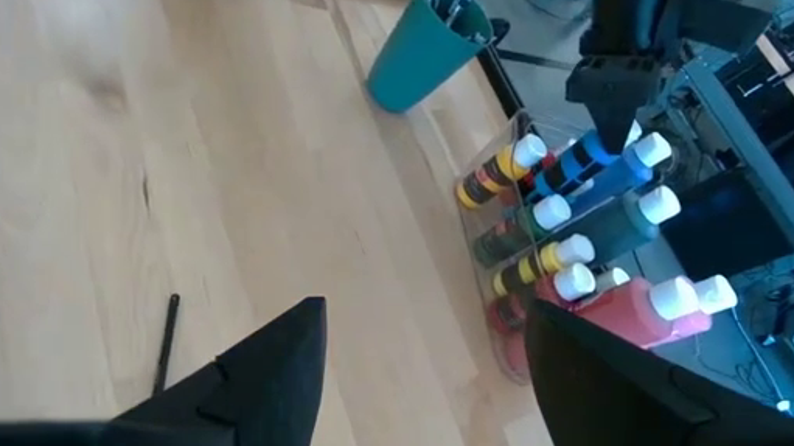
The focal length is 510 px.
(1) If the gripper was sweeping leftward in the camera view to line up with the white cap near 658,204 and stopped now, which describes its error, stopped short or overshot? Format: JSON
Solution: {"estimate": "overshot"}
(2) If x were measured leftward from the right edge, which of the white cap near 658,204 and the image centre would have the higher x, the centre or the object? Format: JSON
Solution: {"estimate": "the centre"}
